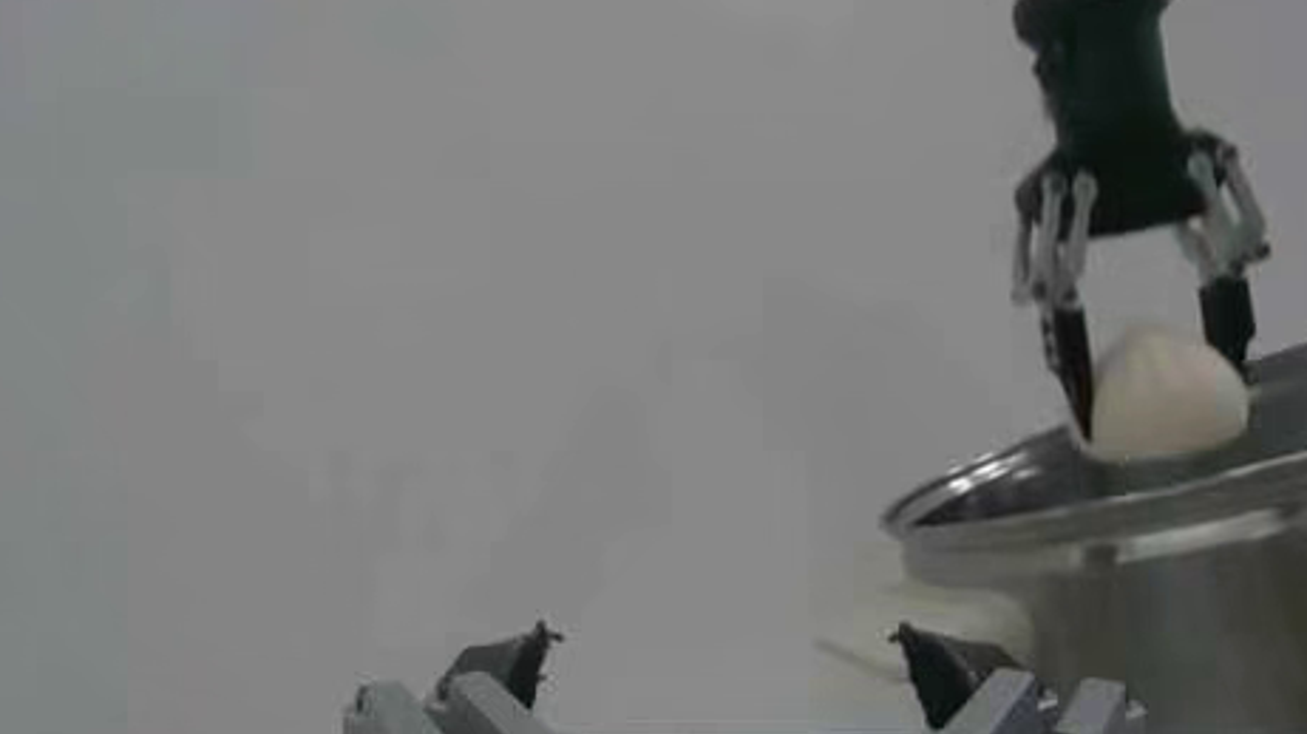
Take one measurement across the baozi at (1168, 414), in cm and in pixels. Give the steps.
Physical size ≈ 5.0 cm
Edges: (1163, 458), (1179, 335)
Apparent size = √((1179 - 1163)² + (458 - 335)²) = 124 px
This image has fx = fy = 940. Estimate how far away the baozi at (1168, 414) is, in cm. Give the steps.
Distance from the camera = focal length × physical size / apparent size = 940 × 5.0 / 124 = 37.9 cm
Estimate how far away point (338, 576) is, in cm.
59.1
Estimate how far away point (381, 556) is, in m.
0.595
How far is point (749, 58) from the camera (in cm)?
62.3
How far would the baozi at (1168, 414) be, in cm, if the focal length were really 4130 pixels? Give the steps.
Distance from the camera = focal length × physical size / apparent size = 4130 × 5.0 / 124 = 166.5 cm
